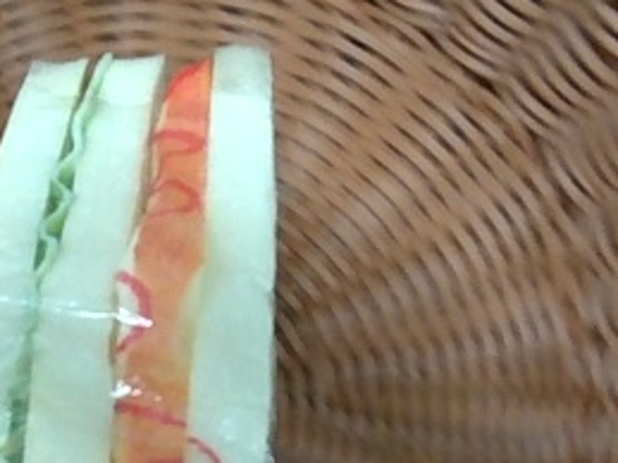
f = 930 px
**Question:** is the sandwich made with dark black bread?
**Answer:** no, the bread is pale, close to white.

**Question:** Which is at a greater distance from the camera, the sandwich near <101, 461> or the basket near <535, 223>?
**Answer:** The basket, by depth.

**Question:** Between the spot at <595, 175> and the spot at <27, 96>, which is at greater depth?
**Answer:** That would be the spot at <595, 175>.

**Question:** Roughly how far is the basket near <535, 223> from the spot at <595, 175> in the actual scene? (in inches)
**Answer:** It's about 0.7 inches.

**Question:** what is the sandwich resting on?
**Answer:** it's resting on a woven wicker surface that looks like a basket.

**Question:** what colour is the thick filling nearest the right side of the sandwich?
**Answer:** it's orange.

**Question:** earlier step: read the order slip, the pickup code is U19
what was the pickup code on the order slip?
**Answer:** the pickup code was U19.

